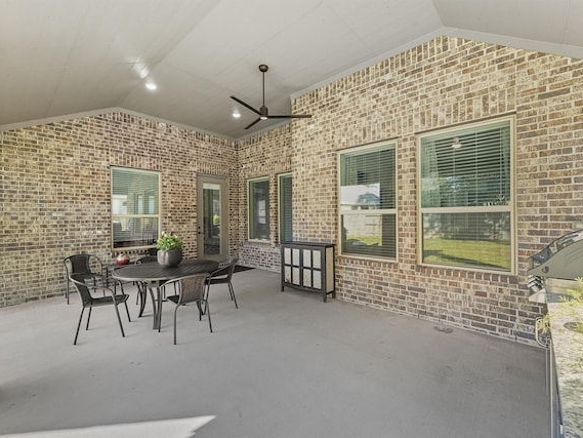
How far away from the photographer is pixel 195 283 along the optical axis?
3422 mm

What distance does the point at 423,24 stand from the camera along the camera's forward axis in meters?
3.63

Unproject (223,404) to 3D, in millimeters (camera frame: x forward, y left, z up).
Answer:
(2204, 512, -1403)

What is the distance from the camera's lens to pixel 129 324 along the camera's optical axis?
379 cm

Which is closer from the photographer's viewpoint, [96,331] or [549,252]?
[549,252]

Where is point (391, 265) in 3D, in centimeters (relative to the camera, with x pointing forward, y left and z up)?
(433, -149, -69)

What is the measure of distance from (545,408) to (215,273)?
370 cm

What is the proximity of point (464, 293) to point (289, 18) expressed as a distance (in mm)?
4001

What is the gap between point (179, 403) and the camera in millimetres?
2220

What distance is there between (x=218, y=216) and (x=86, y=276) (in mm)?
3896

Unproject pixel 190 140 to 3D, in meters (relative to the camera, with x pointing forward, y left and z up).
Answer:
(7.16, 2.49, 1.94)

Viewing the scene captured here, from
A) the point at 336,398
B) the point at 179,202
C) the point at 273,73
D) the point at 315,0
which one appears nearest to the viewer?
the point at 336,398

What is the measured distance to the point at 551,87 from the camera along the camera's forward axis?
119 inches

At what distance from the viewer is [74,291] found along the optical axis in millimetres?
5537

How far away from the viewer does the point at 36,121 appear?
500cm

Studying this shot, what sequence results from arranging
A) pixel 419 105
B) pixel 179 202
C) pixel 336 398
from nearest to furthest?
pixel 336 398 < pixel 419 105 < pixel 179 202

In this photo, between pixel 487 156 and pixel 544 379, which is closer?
pixel 544 379

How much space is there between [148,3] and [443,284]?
4.58 metres

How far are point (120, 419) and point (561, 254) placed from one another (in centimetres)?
329

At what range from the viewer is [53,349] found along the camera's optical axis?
3.12 metres

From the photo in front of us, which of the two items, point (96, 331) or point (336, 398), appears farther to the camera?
point (96, 331)

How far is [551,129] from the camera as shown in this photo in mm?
3021

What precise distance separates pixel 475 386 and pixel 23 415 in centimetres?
348
